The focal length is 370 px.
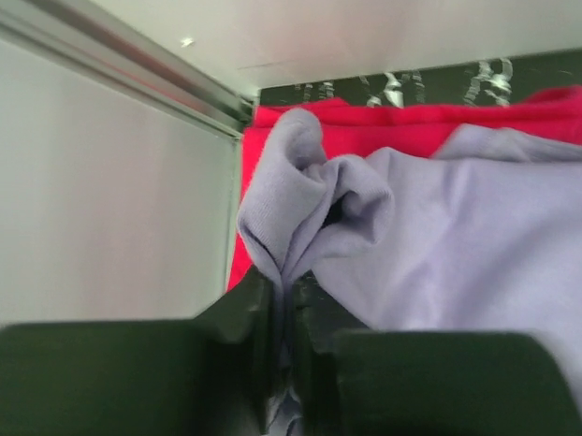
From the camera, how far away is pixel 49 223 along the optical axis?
0.20 m

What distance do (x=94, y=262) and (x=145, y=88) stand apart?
120 millimetres

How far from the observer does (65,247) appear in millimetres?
212

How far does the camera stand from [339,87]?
0.28 meters

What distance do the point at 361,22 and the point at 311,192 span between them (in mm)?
136

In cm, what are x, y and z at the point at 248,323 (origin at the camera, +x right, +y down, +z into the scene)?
(-0.9, 2.3, 8.1)

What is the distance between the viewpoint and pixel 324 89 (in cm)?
28.6

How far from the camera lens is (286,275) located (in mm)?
124

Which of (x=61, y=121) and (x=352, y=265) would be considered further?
(x=61, y=121)

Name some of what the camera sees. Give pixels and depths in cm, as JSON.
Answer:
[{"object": "aluminium frame post", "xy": [129, 72], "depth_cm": 23.1}, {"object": "lavender t-shirt", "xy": [438, 236], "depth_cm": 19.9}, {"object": "pink-red t-shirt", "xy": [410, 119], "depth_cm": 24.2}]

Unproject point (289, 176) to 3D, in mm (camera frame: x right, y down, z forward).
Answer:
(0, -14, 119)

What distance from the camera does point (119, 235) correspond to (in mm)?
245

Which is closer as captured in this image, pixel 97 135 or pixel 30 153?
pixel 30 153

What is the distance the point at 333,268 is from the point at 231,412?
0.09 meters

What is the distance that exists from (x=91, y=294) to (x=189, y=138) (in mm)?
141

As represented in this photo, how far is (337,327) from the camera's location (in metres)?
0.08

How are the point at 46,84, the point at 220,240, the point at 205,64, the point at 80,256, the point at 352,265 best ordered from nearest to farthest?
the point at 352,265
the point at 46,84
the point at 80,256
the point at 205,64
the point at 220,240

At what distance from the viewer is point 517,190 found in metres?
0.19
